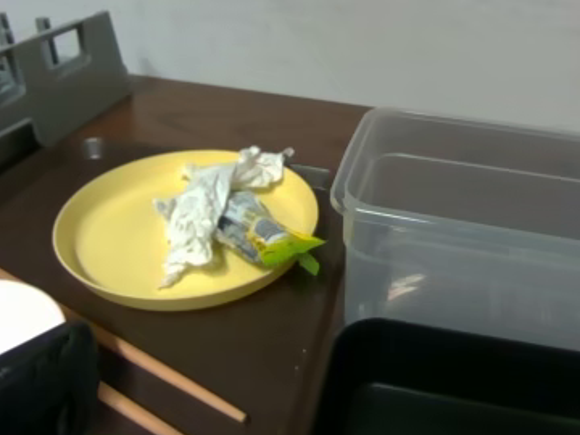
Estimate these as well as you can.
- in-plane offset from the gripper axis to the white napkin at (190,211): left by 11.3 cm, down by 10.4 cm
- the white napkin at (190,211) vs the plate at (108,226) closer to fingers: the white napkin
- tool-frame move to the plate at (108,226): left by 18.2 cm, down by 12.4 cm, forward by 26.5 cm
